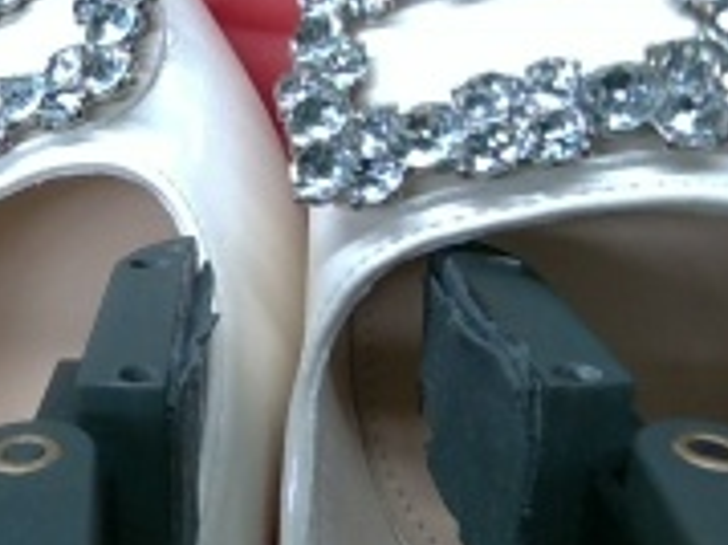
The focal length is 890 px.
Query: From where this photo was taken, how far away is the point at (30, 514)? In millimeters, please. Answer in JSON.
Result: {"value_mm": 61}
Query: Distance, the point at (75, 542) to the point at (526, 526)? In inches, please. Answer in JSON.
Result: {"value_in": 1.5}
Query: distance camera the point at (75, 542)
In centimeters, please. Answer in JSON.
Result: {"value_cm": 5.9}
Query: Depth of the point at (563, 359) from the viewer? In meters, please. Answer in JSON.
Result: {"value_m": 0.079}
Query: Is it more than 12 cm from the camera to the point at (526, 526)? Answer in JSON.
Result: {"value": false}
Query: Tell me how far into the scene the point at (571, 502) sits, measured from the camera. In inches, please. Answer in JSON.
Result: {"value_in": 3.1}
